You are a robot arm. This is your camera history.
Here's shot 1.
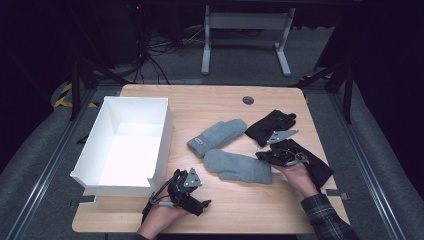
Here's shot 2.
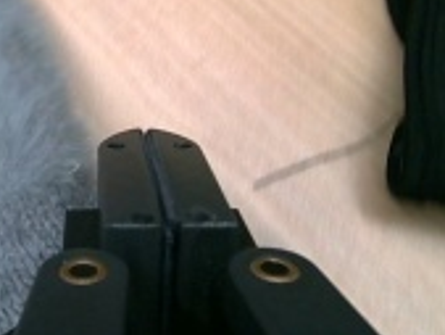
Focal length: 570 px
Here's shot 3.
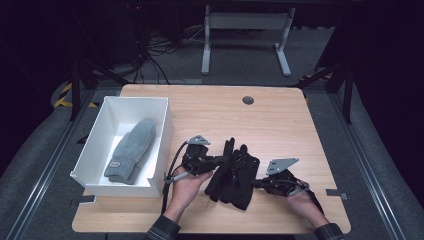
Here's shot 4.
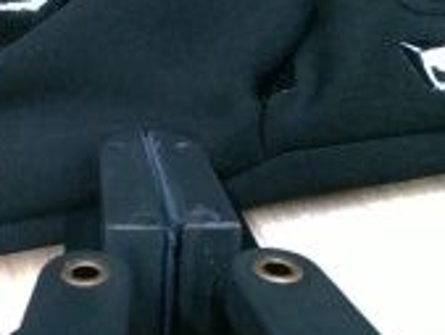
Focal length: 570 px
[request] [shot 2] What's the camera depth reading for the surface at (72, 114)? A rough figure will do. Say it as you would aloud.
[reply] Thirteen centimetres.
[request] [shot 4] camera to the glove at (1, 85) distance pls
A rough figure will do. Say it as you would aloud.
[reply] Twelve centimetres.
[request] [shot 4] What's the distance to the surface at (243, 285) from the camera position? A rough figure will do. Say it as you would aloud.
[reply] Seven centimetres.
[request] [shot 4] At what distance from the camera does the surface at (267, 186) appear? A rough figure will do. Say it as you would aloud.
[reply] Fourteen centimetres.
